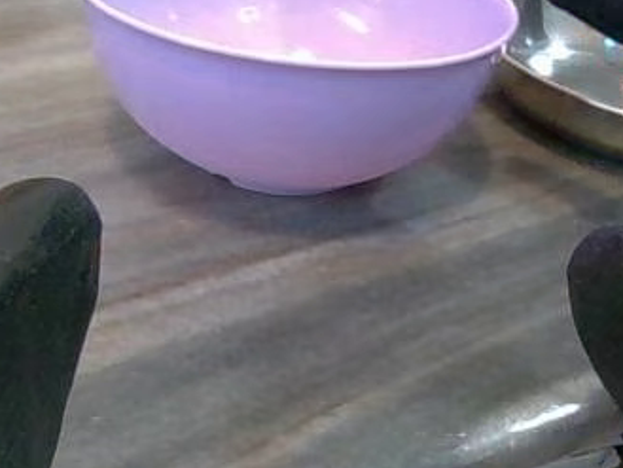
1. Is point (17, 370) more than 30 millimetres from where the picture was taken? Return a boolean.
true
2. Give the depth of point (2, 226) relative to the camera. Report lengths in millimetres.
Close to 83 millimetres.
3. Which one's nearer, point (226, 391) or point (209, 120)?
Point (226, 391).
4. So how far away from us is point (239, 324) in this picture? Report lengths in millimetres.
Depth: 207 millimetres.
